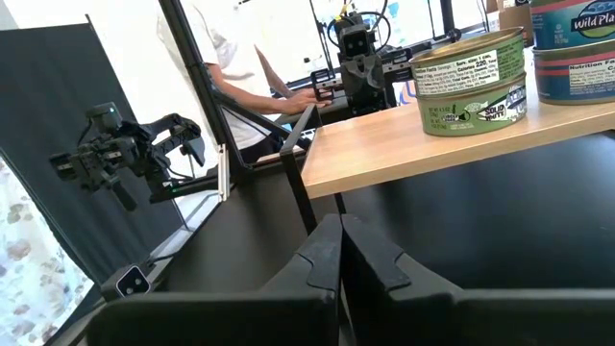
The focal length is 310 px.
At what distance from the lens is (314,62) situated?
3.09 meters

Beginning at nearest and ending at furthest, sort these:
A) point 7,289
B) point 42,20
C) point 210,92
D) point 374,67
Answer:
point 374,67 < point 210,92 < point 7,289 < point 42,20

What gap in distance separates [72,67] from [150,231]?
127.1cm

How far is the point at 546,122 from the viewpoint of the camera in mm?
221

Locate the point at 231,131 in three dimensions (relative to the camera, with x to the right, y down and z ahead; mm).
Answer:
(-207, -106, 787)

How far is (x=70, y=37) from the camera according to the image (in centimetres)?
205.5

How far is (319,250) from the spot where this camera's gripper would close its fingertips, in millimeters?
34

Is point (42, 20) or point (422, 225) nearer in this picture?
point (422, 225)

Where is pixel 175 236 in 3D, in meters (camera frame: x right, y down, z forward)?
(-1.179, 0.546, 2.663)

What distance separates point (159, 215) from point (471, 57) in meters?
2.75

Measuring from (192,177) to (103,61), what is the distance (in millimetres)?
1906

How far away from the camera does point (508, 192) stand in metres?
0.41

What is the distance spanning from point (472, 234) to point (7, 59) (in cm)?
250.5

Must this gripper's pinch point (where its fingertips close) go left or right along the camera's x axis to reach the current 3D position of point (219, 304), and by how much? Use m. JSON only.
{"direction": "left", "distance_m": 0.021}

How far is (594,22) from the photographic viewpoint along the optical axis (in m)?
0.22

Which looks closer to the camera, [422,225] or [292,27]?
[422,225]

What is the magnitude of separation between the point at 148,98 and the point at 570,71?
274.0cm

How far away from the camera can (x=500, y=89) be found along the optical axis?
23.0 cm

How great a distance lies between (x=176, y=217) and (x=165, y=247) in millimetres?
283

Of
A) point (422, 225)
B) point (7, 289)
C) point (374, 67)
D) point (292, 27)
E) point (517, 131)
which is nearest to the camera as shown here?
point (517, 131)

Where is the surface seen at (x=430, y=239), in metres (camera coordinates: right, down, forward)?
(0.140, 0.080, 0.373)

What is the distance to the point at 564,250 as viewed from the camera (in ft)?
0.98

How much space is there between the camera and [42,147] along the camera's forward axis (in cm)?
187.6

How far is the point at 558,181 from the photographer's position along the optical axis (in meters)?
0.41

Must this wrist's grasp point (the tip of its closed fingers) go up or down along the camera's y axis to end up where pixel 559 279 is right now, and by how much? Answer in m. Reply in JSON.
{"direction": "down", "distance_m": 0.075}

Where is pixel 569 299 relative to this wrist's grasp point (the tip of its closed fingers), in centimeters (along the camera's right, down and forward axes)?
(1.8, -0.4, -7.5)
